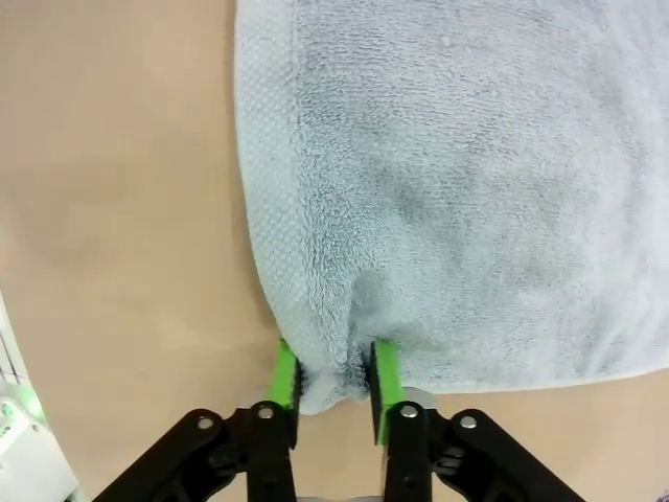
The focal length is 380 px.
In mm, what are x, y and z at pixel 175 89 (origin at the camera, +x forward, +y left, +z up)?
(115, 56, 59)

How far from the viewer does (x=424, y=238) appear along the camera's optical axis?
0.448 ft

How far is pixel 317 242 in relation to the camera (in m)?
0.125

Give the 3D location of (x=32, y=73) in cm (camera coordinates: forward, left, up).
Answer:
(10.6, 12.6, 7.6)

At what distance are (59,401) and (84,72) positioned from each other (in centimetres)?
16.8

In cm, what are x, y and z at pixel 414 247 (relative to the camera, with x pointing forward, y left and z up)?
(13.7, -2.9, 0.4)

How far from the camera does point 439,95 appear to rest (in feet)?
0.392

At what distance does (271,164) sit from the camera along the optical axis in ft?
0.394

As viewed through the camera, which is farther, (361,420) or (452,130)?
(361,420)

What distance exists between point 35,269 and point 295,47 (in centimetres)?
14.6

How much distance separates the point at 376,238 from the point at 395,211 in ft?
0.039

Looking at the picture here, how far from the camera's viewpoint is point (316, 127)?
0.121 metres

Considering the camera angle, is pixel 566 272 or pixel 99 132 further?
pixel 566 272

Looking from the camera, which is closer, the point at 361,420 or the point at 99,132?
the point at 99,132

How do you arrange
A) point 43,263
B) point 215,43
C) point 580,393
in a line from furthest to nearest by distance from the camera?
point 580,393 > point 43,263 > point 215,43

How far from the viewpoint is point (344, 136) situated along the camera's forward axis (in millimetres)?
123

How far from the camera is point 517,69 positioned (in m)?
0.117

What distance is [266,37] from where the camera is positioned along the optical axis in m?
0.110

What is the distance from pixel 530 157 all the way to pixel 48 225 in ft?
0.648

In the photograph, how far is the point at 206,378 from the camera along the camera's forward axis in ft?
0.505

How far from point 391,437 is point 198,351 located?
95mm

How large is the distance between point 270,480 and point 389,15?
0.464ft

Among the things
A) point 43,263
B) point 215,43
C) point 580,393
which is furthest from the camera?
point 580,393
